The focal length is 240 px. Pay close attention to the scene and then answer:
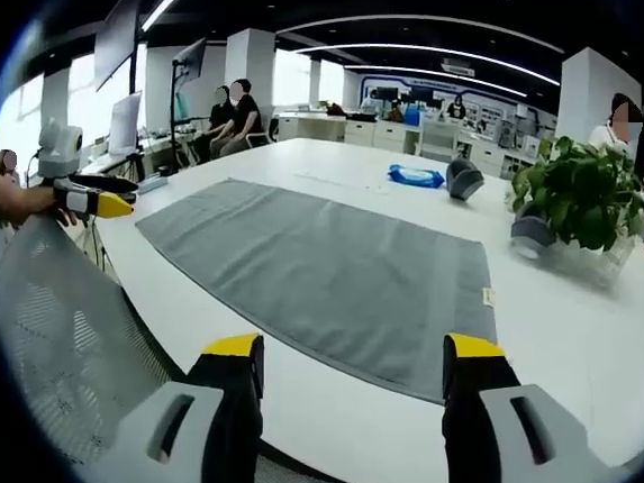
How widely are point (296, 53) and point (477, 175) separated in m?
6.291

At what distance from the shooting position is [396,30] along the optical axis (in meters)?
3.234

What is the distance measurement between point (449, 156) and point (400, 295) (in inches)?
103.41

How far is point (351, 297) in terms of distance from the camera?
299 millimetres

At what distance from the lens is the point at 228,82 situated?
3682 millimetres

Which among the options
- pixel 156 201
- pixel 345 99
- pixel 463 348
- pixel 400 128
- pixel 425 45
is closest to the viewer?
pixel 463 348

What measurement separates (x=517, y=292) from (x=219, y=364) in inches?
16.15

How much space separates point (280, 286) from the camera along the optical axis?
313mm

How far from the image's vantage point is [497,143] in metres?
2.396

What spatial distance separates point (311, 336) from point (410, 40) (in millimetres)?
5843

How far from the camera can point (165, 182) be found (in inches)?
26.38

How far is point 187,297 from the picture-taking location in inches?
11.32

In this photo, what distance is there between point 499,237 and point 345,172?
506 millimetres

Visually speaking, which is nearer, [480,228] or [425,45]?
[480,228]

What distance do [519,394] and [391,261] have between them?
1.064 ft

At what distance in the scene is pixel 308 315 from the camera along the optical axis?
275mm

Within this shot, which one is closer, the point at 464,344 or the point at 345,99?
the point at 464,344

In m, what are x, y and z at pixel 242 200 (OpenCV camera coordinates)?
(-0.193, -0.096, 0.543)

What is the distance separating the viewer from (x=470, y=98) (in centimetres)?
474.6

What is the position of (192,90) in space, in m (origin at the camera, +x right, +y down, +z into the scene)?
(-2.657, -2.907, 3.490)

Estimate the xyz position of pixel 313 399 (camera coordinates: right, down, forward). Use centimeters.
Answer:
(-1.2, 14.7, 18.7)

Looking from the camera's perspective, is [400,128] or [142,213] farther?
[400,128]

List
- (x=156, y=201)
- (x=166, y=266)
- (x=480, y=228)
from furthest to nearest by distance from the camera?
(x=156, y=201) > (x=480, y=228) > (x=166, y=266)
